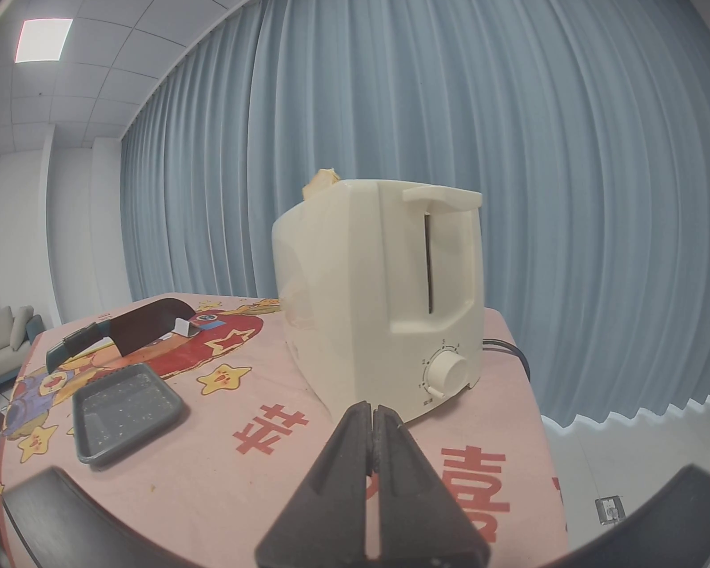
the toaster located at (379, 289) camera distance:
120 mm
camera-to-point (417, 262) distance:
134 mm
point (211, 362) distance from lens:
257 mm
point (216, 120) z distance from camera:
1236 mm
